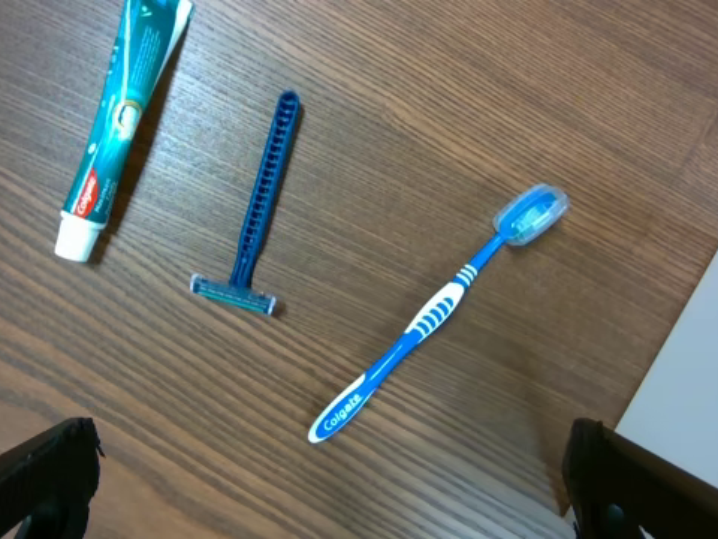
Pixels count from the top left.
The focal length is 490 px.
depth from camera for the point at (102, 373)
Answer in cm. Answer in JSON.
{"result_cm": 25.6}
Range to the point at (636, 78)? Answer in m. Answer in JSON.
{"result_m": 0.274}
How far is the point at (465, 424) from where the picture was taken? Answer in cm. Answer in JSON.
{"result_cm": 27.7}
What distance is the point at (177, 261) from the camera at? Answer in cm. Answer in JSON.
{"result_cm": 25.6}
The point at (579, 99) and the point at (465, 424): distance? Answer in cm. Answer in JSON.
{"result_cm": 19.1}
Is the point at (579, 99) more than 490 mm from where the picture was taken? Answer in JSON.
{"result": false}
